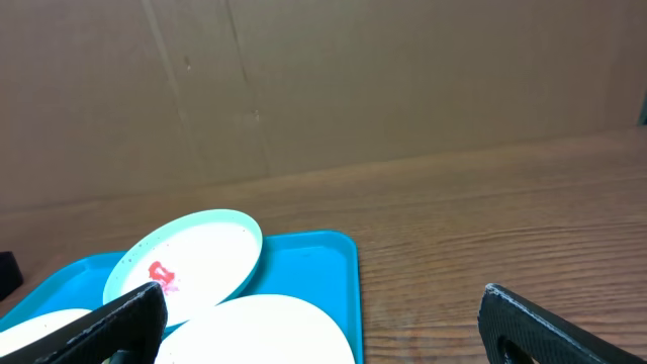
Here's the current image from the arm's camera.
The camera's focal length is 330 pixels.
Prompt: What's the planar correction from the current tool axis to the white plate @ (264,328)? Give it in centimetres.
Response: left by 5.4 centimeters and down by 18.3 centimeters

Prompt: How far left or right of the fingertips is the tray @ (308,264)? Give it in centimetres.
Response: left by 1.5 centimeters

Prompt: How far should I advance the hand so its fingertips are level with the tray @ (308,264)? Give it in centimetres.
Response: approx. 23.8 centimeters

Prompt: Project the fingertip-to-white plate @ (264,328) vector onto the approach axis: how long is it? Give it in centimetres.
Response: approx. 15.0 centimeters

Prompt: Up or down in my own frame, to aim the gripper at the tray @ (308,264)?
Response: down

